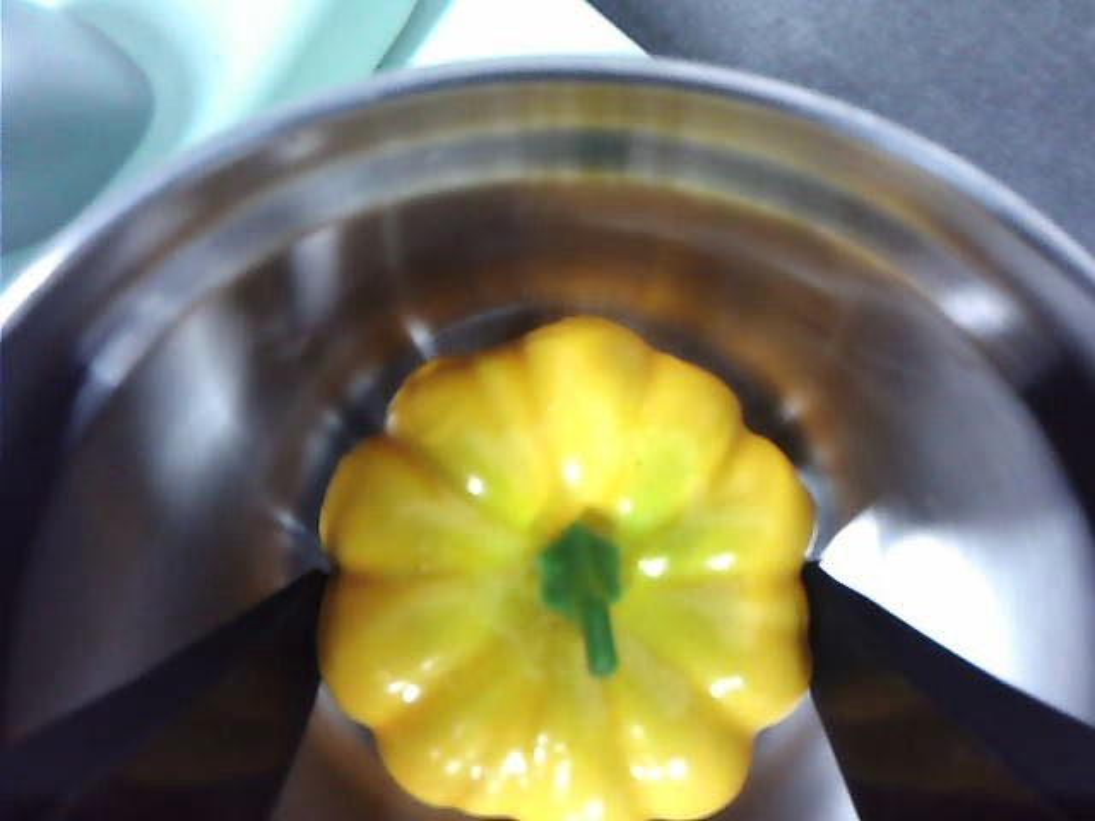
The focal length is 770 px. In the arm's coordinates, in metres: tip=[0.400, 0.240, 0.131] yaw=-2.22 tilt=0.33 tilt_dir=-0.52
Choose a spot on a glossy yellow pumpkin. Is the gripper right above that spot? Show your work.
Glossy yellow pumpkin: at (568, 561)
Going straight down, the gripper lands at: (567, 593)
Error right in the picture ≈ 0.001 m
Error up in the picture ≈ 0.012 m
Picture right, in the arm's axes = (cos(yaw), sin(yaw)) = (cos(-2.22), sin(-2.22)) = (-0.605, -0.797)
Picture up, in the arm's axes = (-sin(yaw), cos(yaw)) = (0.797, -0.605)
Move = error right × picture right + error up × picture up = 0.001 × (-0.605, -0.797) + 0.012 × (0.797, -0.605) = (0.009, -0.008) m
Goal = tip + move = (0.400, 0.240) + (0.009, -0.008) = (0.409, 0.232) m
Distance to move = √(0.009² + (-0.008)²) = 0.012 m
Lined up (within 0.02 m)? 0.012 < 0.02, so yes
